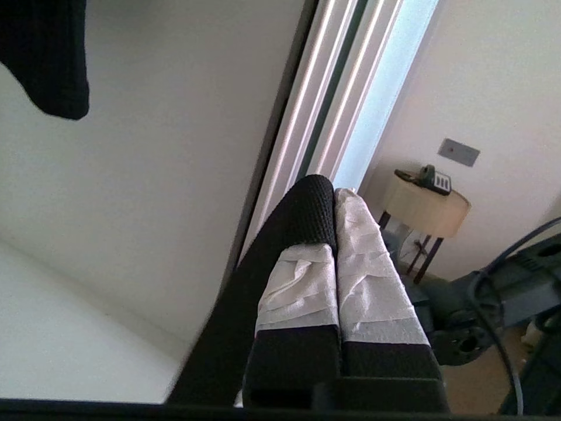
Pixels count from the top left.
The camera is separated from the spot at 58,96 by 247 mm.
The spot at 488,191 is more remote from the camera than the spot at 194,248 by 1472 mm.
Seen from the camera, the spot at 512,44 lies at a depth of 1810 mm.
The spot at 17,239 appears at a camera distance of 687 mm.
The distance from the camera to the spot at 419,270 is 2175 mm.
